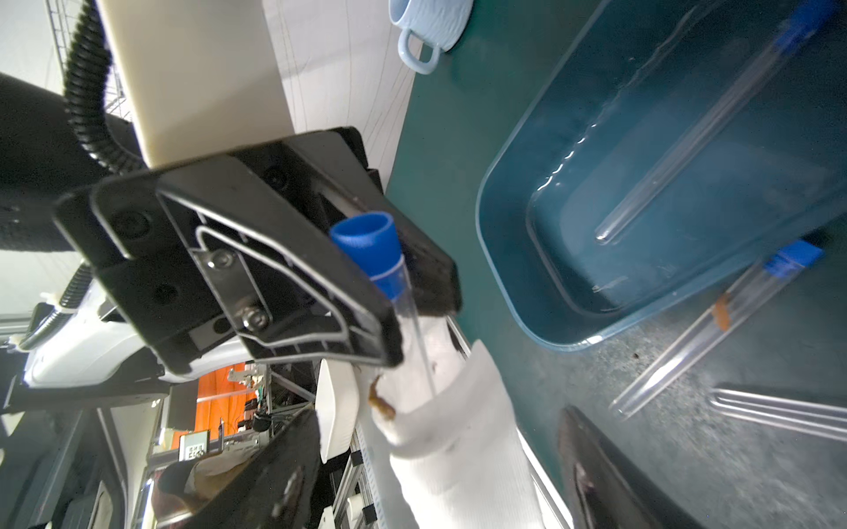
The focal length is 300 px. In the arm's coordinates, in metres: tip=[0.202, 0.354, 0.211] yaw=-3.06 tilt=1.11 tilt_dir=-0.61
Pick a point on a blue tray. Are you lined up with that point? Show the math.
Blue tray: pixel (504, 192)
Where the gripper would land if lowered straight down: (688, 366)
Offset right in the image ≈ -0.110 m
Offset up in the image ≈ 0.136 m
Image right, in the arm's axes = (cos(yaw), sin(yaw)) = (cos(-3.06), sin(-3.06)) = (-0.997, -0.082)
Image up, in the arm's axes = (-sin(yaw), cos(yaw)) = (0.082, -0.997)
Move = offset right × image right + offset up × image up = -0.110 × (-0.997, -0.082) + 0.136 × (0.082, -0.997) = (0.121, -0.127) m
Goal = tip + move = (0.202, 0.354) + (0.121, -0.127) = (0.323, 0.227) m
Length of the move = √(0.121² + (-0.127)²) = 0.175 m
Lined up (within 0.02 m)? 0.175 ≥ 0.02, so no
